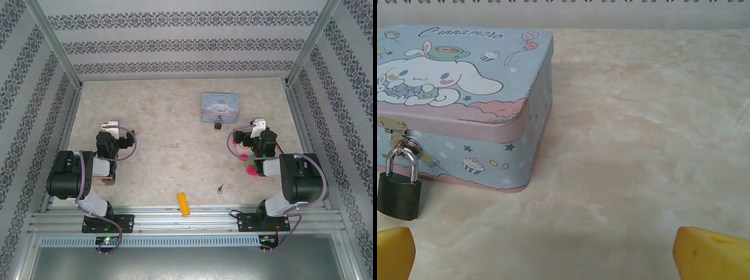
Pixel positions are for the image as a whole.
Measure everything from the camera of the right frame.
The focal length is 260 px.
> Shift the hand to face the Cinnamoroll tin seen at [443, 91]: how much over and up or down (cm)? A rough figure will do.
Left 7 cm and up 3 cm.
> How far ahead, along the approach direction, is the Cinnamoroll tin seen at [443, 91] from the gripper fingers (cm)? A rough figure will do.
11 cm.
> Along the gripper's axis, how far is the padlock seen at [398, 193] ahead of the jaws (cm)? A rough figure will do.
8 cm.
